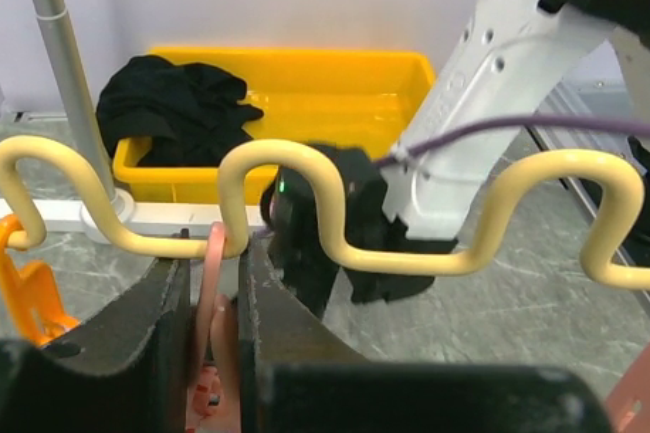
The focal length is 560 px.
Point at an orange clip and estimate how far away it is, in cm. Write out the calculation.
Pixel: (29, 290)
Endpoints: (2, 292), (48, 268)
Apparent span = sqrt((48 - 2)^2 + (292 - 268)^2) = 52 px
Actual span: about 1.4 cm
Distance from the camera = focal length * actual span / apparent span = 560 * 1.4 / 52 = 15.1 cm
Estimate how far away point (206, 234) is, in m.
0.585
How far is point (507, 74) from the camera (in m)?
0.322
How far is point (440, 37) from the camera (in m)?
0.748
